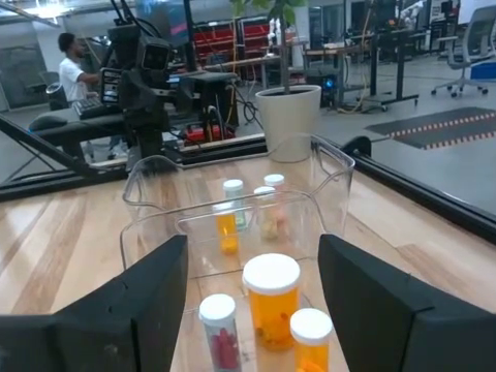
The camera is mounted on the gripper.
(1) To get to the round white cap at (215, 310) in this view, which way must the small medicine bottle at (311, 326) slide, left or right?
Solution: left
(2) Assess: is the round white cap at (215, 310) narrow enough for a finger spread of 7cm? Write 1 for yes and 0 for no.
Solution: 1
